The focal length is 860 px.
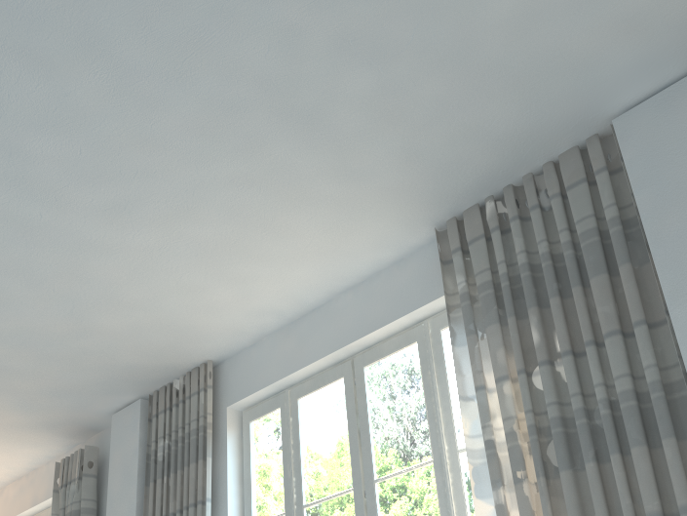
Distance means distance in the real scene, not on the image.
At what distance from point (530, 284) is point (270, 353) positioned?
6.09ft

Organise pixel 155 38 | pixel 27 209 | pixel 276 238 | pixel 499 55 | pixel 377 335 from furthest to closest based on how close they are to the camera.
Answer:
pixel 377 335 → pixel 276 238 → pixel 27 209 → pixel 499 55 → pixel 155 38

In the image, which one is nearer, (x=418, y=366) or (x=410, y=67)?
(x=410, y=67)

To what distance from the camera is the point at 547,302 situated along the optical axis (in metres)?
3.64

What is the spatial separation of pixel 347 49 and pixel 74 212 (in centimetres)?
152

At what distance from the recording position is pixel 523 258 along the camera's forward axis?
373 cm

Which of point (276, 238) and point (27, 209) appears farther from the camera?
point (276, 238)

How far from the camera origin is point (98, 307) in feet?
15.2

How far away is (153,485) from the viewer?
17.5ft

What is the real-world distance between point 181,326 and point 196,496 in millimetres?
1009

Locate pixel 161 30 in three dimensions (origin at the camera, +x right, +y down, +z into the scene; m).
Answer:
(-0.63, -0.78, 2.96)

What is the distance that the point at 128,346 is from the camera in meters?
5.07

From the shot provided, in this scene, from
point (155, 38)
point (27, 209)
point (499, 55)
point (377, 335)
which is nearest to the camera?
point (155, 38)

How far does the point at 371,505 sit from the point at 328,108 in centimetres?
197

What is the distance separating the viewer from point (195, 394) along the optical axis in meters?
5.30

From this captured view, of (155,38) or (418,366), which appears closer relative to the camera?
(155,38)

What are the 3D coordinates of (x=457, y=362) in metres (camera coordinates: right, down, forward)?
(0.50, 0.46, 3.85)

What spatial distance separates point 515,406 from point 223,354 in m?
2.24

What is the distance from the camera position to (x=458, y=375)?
3816 mm

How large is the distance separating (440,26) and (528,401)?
4.90 ft

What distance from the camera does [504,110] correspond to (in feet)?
11.4

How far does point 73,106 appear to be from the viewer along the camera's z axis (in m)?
3.24

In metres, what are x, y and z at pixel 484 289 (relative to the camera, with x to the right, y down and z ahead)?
(0.62, 0.14, 3.83)
